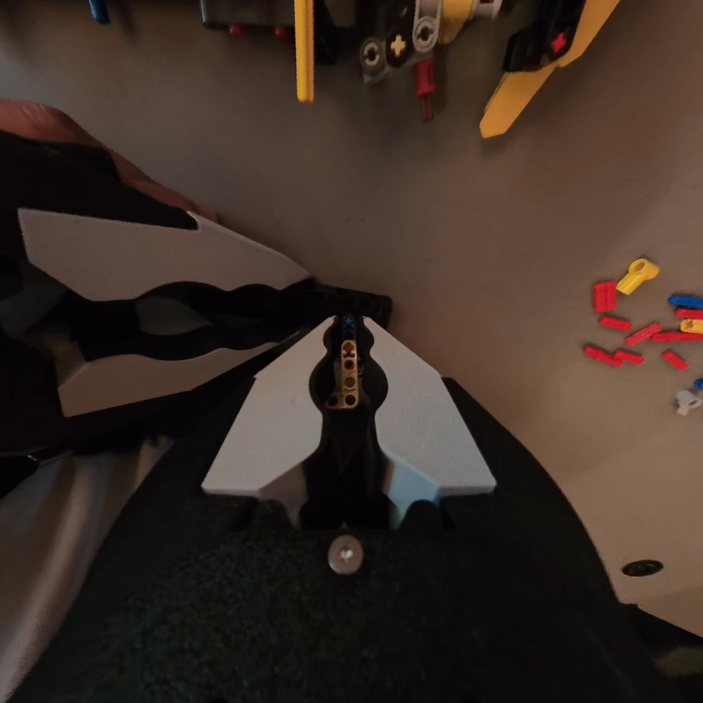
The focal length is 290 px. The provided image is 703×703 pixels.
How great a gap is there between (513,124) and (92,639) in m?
0.184

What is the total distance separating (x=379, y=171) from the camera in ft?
0.426

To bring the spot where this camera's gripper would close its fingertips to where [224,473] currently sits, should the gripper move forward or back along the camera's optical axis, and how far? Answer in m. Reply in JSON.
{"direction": "back", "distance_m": 0.086}

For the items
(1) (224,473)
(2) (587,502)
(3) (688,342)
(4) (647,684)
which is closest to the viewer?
(4) (647,684)

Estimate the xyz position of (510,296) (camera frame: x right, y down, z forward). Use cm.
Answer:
(8.4, -2.9, 15.6)

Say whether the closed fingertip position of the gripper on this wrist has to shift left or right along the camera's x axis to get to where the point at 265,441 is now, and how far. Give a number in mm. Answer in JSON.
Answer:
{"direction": "left", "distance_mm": 21}

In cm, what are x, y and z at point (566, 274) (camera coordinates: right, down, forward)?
(10.7, -3.9, 14.7)

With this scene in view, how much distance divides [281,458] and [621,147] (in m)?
0.173

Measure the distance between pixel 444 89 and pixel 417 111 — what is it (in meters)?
0.012

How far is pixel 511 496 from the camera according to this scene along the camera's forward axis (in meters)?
0.062

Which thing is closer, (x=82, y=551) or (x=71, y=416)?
(x=71, y=416)

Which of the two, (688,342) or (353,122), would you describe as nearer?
(353,122)

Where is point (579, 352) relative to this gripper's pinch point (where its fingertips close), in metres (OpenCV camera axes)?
(0.132, 0.016, 0.018)

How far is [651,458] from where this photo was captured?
211 millimetres

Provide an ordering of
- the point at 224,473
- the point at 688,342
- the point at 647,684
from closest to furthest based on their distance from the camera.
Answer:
1. the point at 647,684
2. the point at 224,473
3. the point at 688,342

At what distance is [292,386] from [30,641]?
0.528ft

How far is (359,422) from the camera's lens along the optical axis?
19.3cm

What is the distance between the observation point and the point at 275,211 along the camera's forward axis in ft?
0.464

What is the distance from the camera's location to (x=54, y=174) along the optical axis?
0.070 metres

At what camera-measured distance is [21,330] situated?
0.097 metres

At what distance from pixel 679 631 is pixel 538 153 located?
0.788m

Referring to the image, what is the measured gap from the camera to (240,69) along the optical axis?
11.5cm

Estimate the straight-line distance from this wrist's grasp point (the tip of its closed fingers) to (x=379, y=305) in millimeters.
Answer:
19

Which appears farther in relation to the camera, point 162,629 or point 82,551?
point 82,551

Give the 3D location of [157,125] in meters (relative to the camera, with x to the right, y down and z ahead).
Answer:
(-0.083, -0.097, 0.126)

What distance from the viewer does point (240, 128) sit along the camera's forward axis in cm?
12.5

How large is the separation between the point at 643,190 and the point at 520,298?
6.2 cm
